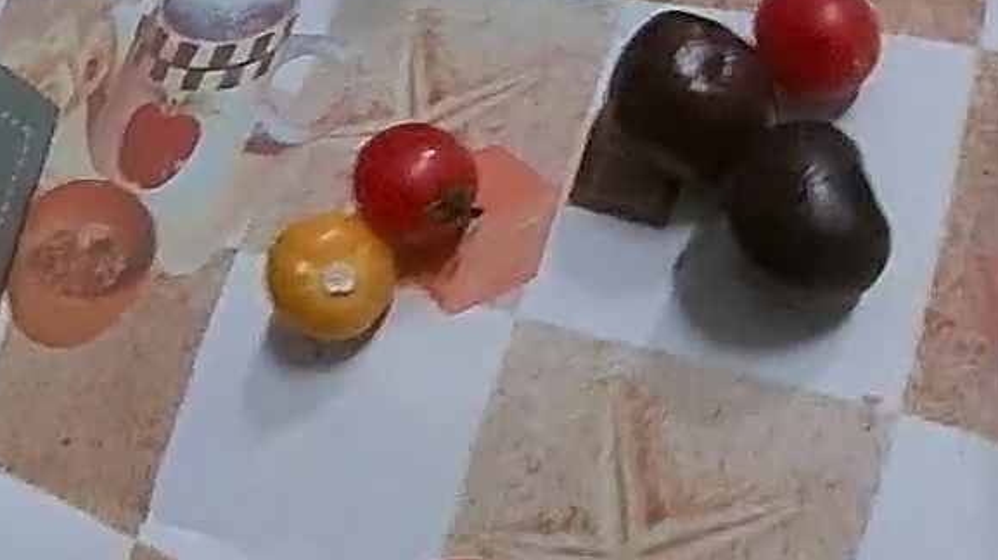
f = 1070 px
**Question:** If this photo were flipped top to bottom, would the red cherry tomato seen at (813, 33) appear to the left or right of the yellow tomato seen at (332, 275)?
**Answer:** right

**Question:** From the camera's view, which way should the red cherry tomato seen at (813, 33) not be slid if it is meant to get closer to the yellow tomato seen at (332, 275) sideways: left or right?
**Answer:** right

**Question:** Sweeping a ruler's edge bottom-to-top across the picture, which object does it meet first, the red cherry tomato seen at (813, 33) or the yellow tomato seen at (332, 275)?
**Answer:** the yellow tomato

